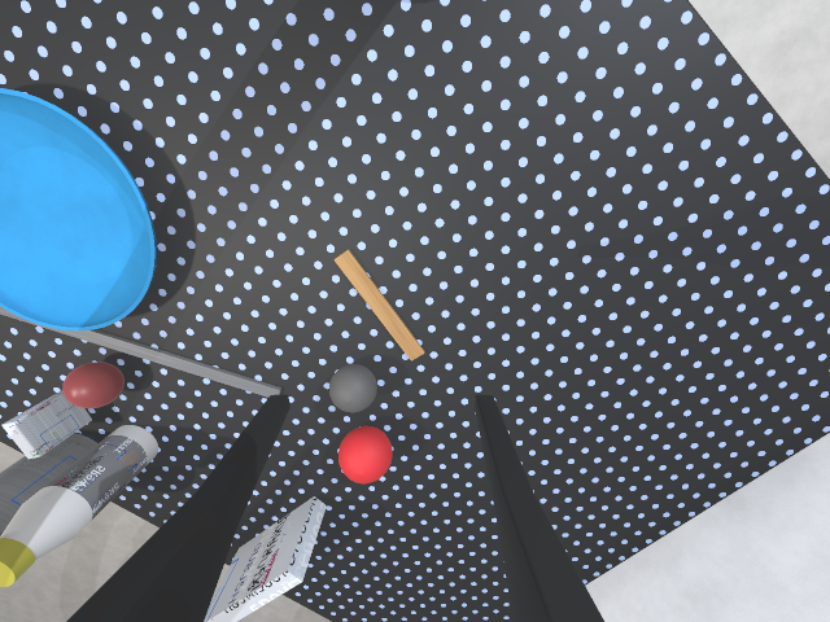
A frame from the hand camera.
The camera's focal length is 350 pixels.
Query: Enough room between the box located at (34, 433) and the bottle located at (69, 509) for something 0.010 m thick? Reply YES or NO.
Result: YES.
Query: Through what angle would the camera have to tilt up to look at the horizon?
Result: 70 degrees.
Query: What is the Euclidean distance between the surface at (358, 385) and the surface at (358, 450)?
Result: 0.060 m.
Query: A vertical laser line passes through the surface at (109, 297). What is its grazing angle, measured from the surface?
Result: 64 degrees.
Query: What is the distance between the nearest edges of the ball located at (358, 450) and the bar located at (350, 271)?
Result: 0.071 m.
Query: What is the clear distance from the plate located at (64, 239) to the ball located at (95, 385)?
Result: 0.033 m.
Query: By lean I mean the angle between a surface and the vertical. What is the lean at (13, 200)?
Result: 90 degrees.
